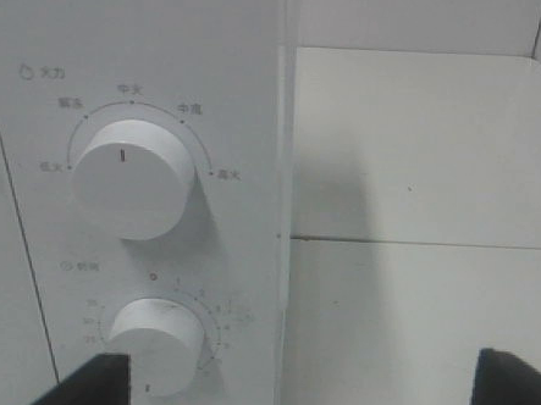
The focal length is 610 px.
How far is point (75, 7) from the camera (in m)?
0.18
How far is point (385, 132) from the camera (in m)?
0.73
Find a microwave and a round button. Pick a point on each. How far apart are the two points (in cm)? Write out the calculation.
Microwave: pixel (100, 111), depth ≈ 20.1 cm
Round button: pixel (133, 175), depth ≈ 19.4 cm
Gap in the image plane ≈ 2.5 cm
Depth gap = 20.1 − 19.4 = 0.7 cm
Total distance = √(gap in the image plane² + depth gap²) = √(2.5² + 0.7²) = 2.6 cm
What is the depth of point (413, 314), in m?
0.44
